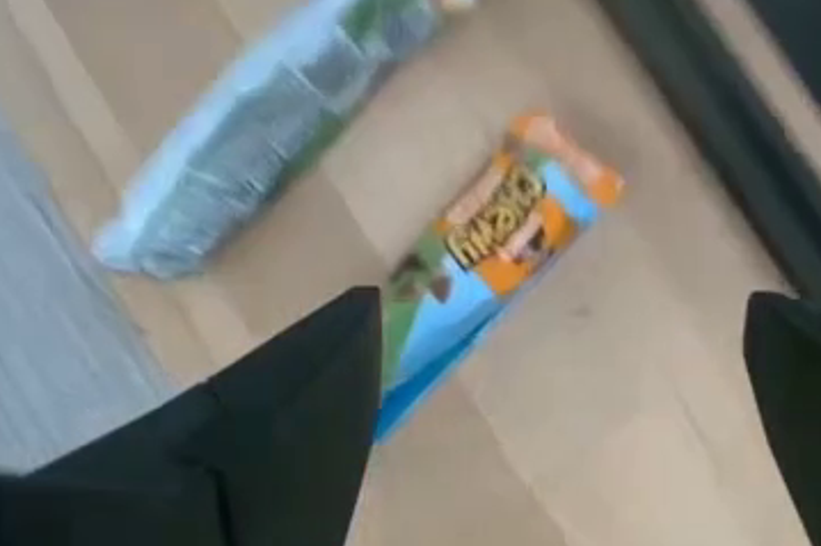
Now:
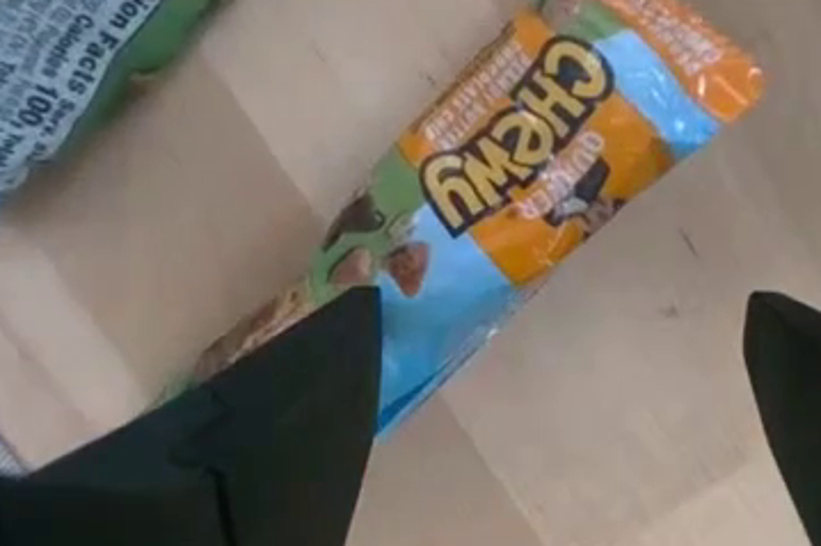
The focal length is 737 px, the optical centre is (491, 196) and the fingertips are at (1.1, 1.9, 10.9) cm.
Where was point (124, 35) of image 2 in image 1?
[287, 155]
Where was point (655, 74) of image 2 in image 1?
[567, 183]
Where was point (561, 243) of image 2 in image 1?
[523, 273]
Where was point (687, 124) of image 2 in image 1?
[585, 209]
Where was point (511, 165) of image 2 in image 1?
[494, 233]
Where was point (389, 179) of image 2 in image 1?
[428, 242]
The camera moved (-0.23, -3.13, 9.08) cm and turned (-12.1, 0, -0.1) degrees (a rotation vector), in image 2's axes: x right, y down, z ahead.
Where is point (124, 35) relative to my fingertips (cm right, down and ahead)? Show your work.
Match in image 1: (287, 155)
Lens distortion: small
Without the rotation = (287, 155) rotated by (12.1, 0, 0.1) degrees = (280, -6)
Shift in x = 280 − 124 = 156 px
Pixels from centre = 280 − 491 = -211 px
Depth = (focal length × move right − pixels from centre × move ahead) / shift = (737 × (-0.23) − (-211) × 9.08) / 156 = (-169.51 − (-1915.88)) / 156 = 1746.37 / 156 = 11.2 cm
Right of the camera = (x − centre x) × depth / focal length = (124 − 491) × 11.2 / 737 = -5.6 cm
Down from the camera = (y − centre y) × depth / focal length = (35 − 196) × 11.2 / 737 = -2.4 cm
Offset = (right, down, depth) − fingertips = (-5.6, -2.4, 11.2) − (1.1, 1.9, 10.9) = (-6.7, -4.3, 0.3) cm
Between the fingers? no
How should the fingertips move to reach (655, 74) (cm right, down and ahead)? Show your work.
Match in image 1: (567, 183)
Lens distortion: small
Without the rotation = (567, 183) rotated by (12.1, 0, 0.1) degrees = (569, 24)
Shift in x = 569 − 655 = -86 px
Pixels from centre = 569 − 491 = 78 px
Depth = (focal length × move right − pixels from centre × move ahead) / shift = (737 × (-0.23) − 78 × 9.08) / (-86) = (-169.51 − 708.24) / (-86) = -877.75 / (-86) = 10.2 cm
Right of the camera = (x − centre x) × depth / focal length = (655 − 491) × 10.2 / 737 = 2.3 cm
Down from the camera = (y − centre y) × depth / focal length = (74 − 196) × 10.2 / 737 = -1.7 cm
Offset = (right, down, depth) − fingertips = (2.3, -1.7, 10.2) − (1.1, 1.9, 10.9) = (1.2, -3.6, -0.7) cm
Between the fingers? no
